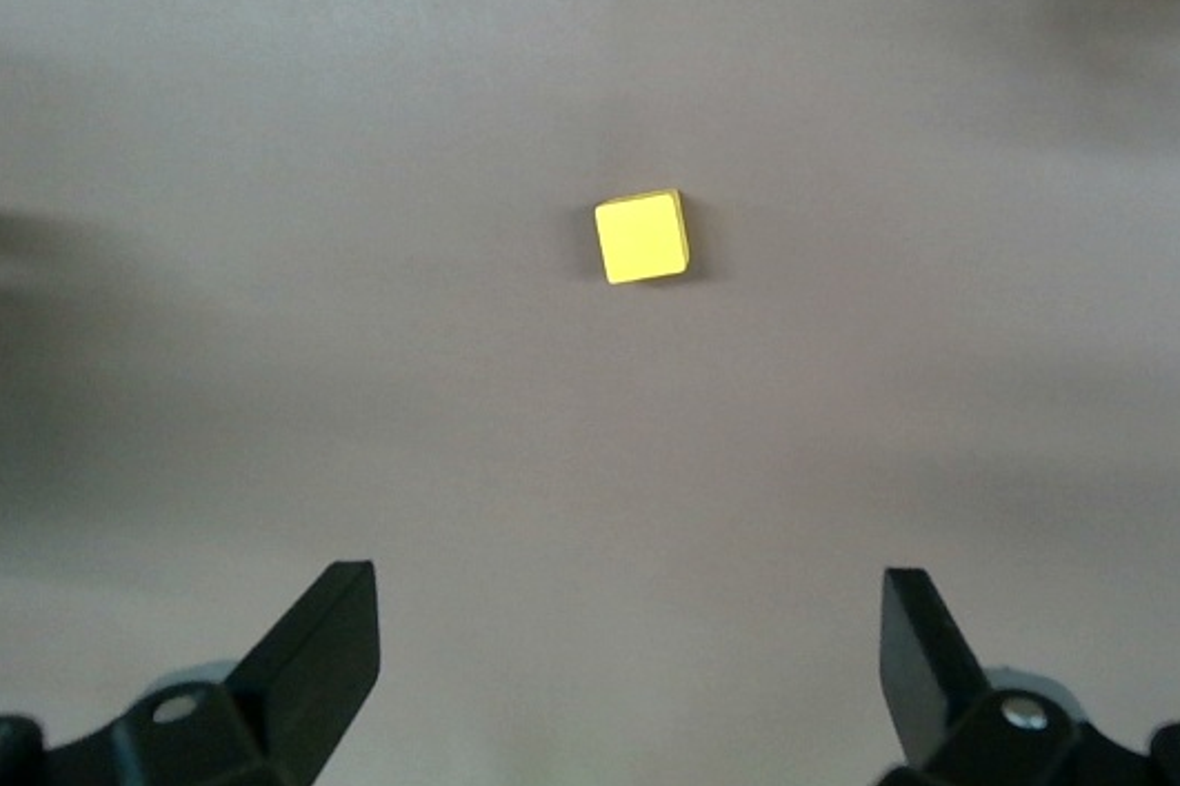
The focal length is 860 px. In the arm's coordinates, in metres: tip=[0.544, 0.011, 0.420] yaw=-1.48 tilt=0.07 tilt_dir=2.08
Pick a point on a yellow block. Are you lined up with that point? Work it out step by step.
Yellow block: pixel (641, 227)
Spot straight below the gripper: (712, 274)
Gap right in the image ≈ -0.042 m
Gap up in the image ≈ 0.037 m
Image right, in the arm's axes = (cos(yaw), sin(yaw)) = (cos(-1.48), sin(-1.48)) = (0.091, -0.996)
Image up, in the arm's axes = (-sin(yaw), cos(yaw)) = (0.996, 0.091)
Move = gap right * image right + gap up * image up = -0.042 * (0.091, -0.996) + 0.037 * (0.996, 0.091) = (0.033, 0.045) m
Goal = tip + move = (0.544, 0.011) + (0.033, 0.045) = (0.577, 0.056) m
Distance to move = sqrt(0.033^2 + 0.045^2) = 0.056 m
Lined up (within 0.02 m)? 0.056 >= 0.02, so no
